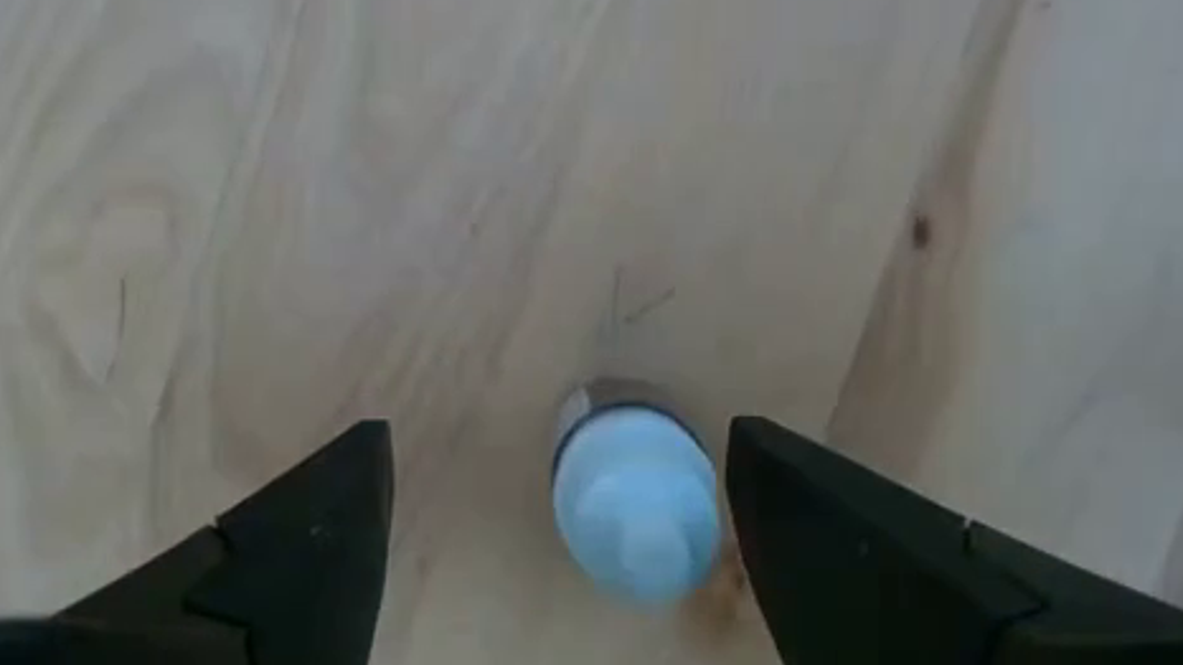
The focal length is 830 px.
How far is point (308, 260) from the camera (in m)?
0.124
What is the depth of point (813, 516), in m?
0.083
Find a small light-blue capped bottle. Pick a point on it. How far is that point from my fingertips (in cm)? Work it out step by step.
Where the fingertips would meet: pixel (555, 446), depth ≈ 11.0 cm
Small light-blue capped bottle: pixel (633, 498), depth ≈ 8.0 cm
Ahead = object depth - fingertip depth = 8.0 - 11.0 = -3.0 cm
Right of the fingertips ≈ 0.5 cm
Down from the fingertips ≈ 0.0 cm
Distance = √(ahead² + right² + down²) = √((-3.0)² + 0.5² + 0.0²) = 3.0 cm
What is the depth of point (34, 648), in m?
0.035
